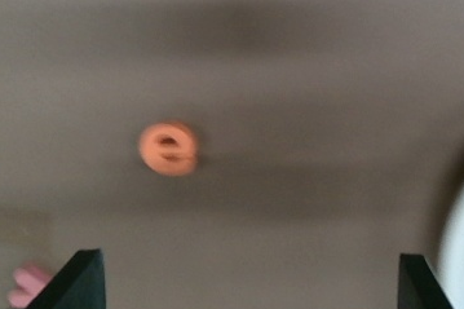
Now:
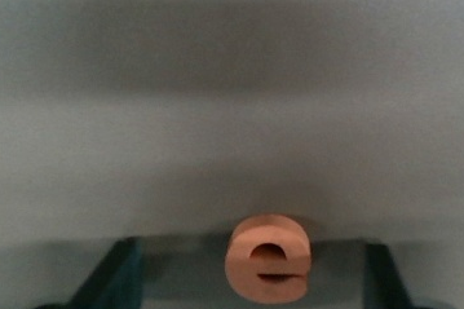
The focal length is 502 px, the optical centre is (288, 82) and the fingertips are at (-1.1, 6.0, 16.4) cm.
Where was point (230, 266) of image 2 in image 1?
[144, 151]
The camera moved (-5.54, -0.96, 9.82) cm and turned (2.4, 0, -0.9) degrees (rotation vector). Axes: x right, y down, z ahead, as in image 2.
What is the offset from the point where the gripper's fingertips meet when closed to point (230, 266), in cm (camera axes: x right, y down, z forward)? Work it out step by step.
Same point in image 1: (144, 151)
Lens distortion: small
With the camera's turn undone = (144, 151) rotated by (-2.4, 0, 0.9) degrees = (142, 170)
Disparity in y = 170 − 266 = -96 px
Pixels from centre = 170 − 82 = 88 px
Depth = (focal length × move down − pixels from centre × move ahead) / disparity = (502 × (-0.96) − 88 × 9.82) / (-96) = (-481.92 − 864.16) / (-96) = -1346.08 / (-96) = 14.0 cm
Right of the camera = (x − centre x) × depth / focal length = (230 − 288) × 14.0 / 502 = -1.6 cm
Down from the camera = (y − centre y) × depth / focal length = (266 − 82) × 14.0 / 502 = 5.1 cm
Offset = (right, down, depth) − fingertips = (-1.6, 5.1, 14.0) − (-1.1, 6.0, 16.4) = (-0.5, -0.9, -2.4) cm
Between the fingers? maybe
